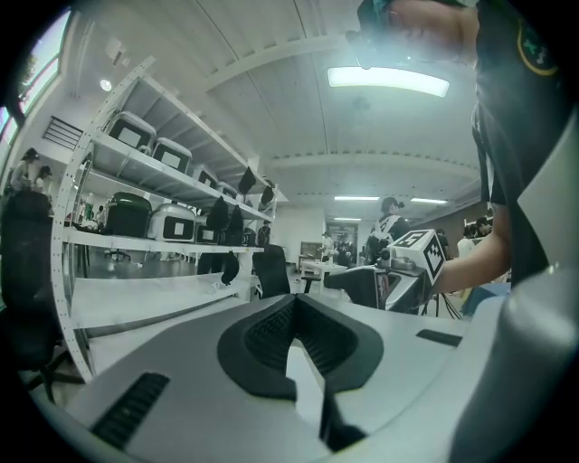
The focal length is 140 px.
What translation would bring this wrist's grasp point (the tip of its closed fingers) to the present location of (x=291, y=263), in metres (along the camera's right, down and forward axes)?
(-0.049, 1.269, 5.180)

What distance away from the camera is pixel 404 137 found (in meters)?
1.607

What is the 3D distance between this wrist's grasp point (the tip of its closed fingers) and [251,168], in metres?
1.538

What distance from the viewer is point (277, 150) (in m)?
2.537

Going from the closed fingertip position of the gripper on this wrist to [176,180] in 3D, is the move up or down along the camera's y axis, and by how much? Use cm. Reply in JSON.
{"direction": "up", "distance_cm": 35.8}

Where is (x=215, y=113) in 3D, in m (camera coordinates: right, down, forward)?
(-1.042, -1.583, 1.364)

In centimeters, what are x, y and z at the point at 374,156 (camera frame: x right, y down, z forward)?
(156.4, -141.6, 222.1)

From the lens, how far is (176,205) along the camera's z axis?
78.0 centimetres

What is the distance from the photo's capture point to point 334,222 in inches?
214.63

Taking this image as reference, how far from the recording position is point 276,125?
1.876 metres

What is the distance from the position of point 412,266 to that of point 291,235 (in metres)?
5.171

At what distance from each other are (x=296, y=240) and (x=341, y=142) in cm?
380.5

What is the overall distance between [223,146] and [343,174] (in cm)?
288.4

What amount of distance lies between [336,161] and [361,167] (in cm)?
75.0

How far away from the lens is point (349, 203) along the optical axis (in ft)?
16.469

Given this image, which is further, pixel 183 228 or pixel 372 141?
pixel 372 141

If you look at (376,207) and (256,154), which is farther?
(376,207)

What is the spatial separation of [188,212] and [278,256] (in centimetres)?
110.6

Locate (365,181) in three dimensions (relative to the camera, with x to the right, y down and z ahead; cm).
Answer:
(194.3, -130.4, 326.9)

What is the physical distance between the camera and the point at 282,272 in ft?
5.469

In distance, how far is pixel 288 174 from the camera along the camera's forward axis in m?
3.385

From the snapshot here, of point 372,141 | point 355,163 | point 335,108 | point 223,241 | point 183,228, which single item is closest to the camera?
point 183,228

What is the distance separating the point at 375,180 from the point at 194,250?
3.934m

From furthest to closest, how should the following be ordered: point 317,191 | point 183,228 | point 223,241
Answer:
1. point 317,191
2. point 223,241
3. point 183,228

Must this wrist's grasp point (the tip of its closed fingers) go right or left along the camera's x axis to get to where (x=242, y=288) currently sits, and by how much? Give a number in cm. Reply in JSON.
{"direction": "left", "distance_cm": 53.8}

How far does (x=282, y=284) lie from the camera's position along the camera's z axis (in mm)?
1602
